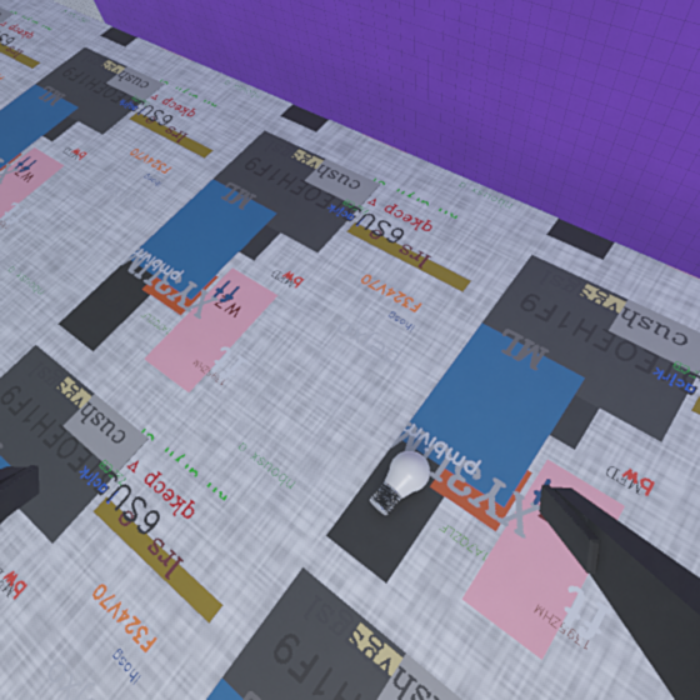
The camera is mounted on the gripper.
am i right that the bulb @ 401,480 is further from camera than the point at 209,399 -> no
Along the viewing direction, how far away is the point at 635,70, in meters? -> about 0.578 m
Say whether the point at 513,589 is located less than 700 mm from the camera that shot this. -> yes
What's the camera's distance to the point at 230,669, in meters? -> about 0.310 m
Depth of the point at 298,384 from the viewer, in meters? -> about 0.390 m
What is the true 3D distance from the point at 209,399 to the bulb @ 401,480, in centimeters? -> about 15.1 cm
